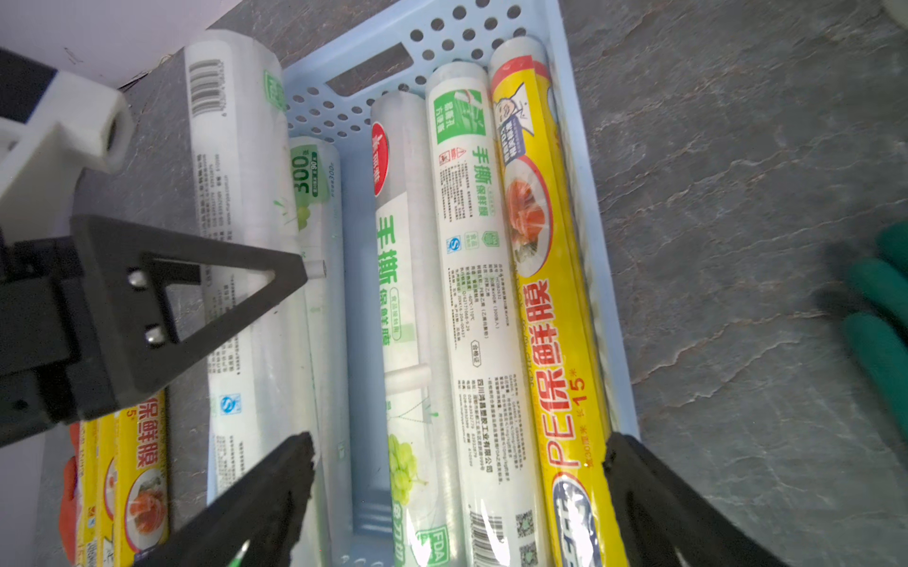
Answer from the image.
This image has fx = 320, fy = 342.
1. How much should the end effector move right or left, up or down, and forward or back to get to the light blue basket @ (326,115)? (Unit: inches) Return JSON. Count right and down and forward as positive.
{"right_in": -4.2, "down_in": -3.2, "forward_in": 8.7}
